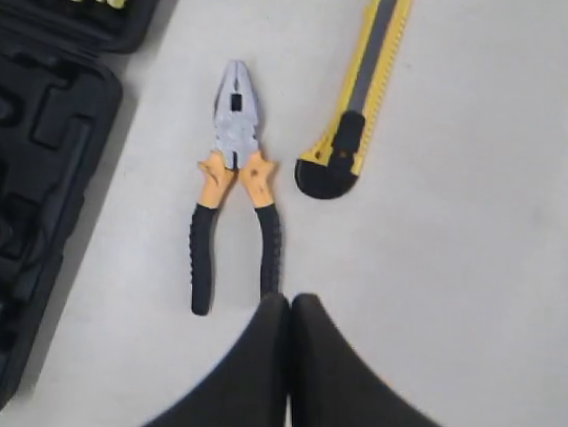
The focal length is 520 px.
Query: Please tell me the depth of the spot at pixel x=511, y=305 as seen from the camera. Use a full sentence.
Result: Measured from the camera, the spot at pixel x=511, y=305 is 31.5 centimetres away.
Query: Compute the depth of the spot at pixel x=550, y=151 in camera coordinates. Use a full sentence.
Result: The camera is separated from the spot at pixel x=550, y=151 by 30.9 centimetres.
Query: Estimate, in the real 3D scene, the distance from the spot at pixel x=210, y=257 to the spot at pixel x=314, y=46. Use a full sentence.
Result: In the real scene, the spot at pixel x=210, y=257 and the spot at pixel x=314, y=46 are separated by 13.9 centimetres, point to point.
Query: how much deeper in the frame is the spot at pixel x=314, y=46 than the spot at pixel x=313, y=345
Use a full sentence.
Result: The offset in depth of the spot at pixel x=314, y=46 relative to the spot at pixel x=313, y=345 is 21.5 centimetres.
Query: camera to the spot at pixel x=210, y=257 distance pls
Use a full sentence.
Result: From where the picture was taken, the spot at pixel x=210, y=257 is about 30.9 centimetres away.
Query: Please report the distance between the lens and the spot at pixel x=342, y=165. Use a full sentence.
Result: The camera depth at the spot at pixel x=342, y=165 is 29.9 centimetres.
